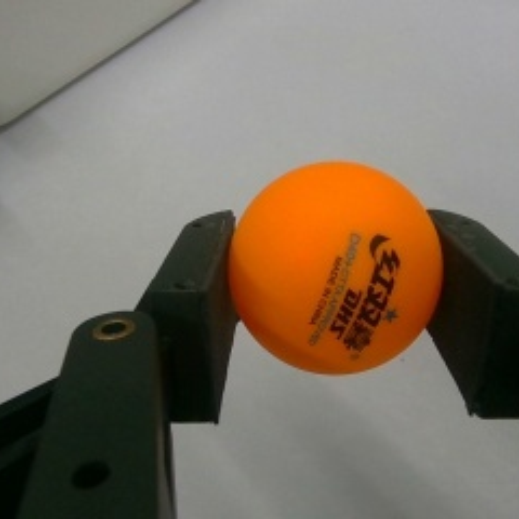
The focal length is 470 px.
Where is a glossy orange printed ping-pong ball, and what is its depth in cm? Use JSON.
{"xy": [336, 258], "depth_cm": 8.2}
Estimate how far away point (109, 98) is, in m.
0.325
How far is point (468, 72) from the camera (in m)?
0.255
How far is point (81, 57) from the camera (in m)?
0.336
